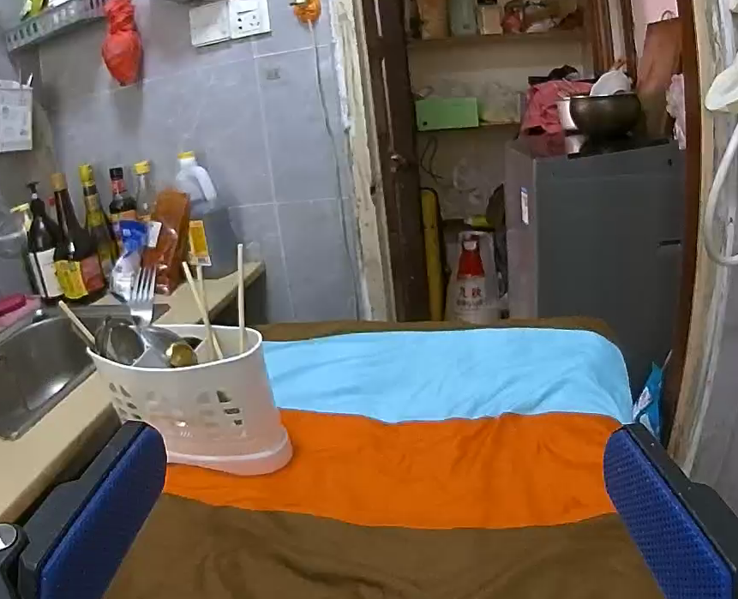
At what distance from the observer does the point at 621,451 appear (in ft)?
0.33

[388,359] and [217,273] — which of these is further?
[217,273]

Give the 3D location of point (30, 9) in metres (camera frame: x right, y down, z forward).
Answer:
(-0.751, -0.623, 0.848)

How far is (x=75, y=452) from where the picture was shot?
1.734 feet

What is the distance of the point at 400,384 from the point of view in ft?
1.92

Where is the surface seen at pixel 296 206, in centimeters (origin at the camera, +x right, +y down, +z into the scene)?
(-14.7, -18.6, 104.6)

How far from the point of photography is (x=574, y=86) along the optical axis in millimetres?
1658

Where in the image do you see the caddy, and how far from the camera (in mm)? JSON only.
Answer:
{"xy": [204, 408], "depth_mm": 444}

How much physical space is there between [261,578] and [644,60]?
173.7 centimetres

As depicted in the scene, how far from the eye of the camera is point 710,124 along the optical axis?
831 millimetres

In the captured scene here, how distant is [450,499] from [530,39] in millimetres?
2127

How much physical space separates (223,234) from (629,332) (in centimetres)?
113.3

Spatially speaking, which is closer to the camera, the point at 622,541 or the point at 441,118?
the point at 622,541

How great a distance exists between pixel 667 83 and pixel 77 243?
156.1 centimetres

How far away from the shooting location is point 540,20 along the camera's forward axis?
1.93m

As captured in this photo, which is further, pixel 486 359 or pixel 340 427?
pixel 486 359

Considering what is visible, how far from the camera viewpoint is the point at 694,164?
92.9 cm

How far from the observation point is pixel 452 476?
444 millimetres
